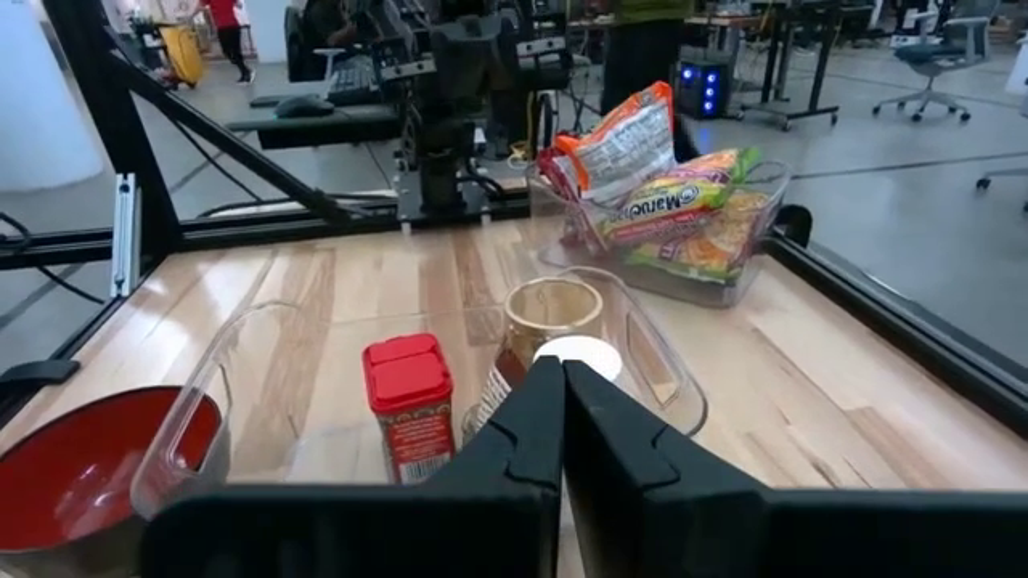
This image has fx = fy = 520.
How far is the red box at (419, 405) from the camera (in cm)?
28.1
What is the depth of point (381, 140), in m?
1.165
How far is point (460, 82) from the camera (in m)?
0.461
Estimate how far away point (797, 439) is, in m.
0.361
